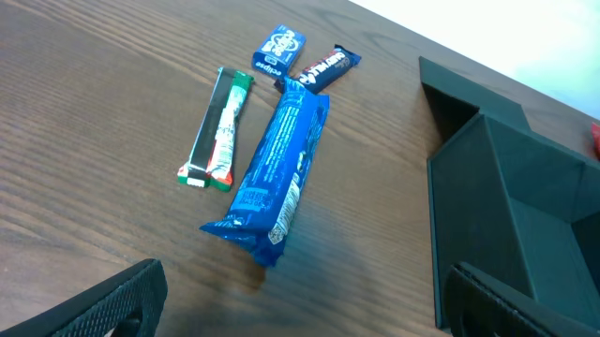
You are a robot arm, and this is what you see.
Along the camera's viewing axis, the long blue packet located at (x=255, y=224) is 18.4 cm out.
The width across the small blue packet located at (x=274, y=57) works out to 3.7 cm.
